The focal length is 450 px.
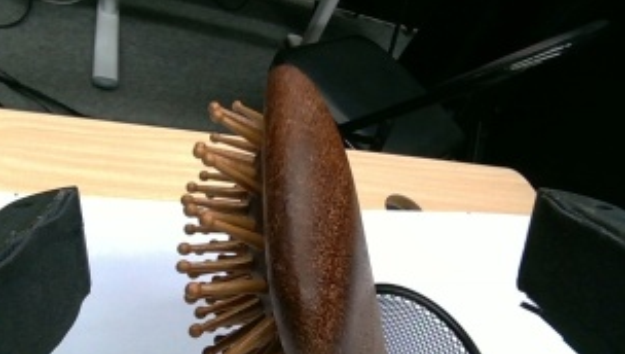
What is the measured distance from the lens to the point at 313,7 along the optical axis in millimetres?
2284

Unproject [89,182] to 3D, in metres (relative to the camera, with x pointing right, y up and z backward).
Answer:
(-0.166, -0.004, -0.319)

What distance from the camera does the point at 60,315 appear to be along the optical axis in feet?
0.24

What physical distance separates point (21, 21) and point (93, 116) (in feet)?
1.39

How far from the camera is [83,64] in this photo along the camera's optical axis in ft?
4.28

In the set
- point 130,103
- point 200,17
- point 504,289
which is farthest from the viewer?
point 200,17

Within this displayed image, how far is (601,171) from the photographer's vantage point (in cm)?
120.9

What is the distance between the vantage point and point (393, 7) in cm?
235.7

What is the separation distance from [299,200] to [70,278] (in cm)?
4.5

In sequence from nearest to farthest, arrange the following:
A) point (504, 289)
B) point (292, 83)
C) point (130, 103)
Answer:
point (292, 83) < point (504, 289) < point (130, 103)

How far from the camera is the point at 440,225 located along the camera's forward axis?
0.44 meters

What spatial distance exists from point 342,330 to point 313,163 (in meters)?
0.03

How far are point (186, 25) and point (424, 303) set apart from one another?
167.1 centimetres

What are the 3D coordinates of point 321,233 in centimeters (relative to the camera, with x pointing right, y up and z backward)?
(0.2, -1.0, -7.8)

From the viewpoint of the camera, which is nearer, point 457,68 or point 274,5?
point 457,68

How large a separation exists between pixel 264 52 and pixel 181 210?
157.2 centimetres

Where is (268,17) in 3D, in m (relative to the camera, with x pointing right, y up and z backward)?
(-0.199, 0.702, -2.004)

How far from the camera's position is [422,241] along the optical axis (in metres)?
0.41

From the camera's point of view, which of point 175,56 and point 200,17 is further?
point 200,17

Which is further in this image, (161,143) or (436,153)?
(436,153)

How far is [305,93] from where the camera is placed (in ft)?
0.34

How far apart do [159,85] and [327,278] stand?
144.1 centimetres

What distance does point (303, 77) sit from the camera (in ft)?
0.36
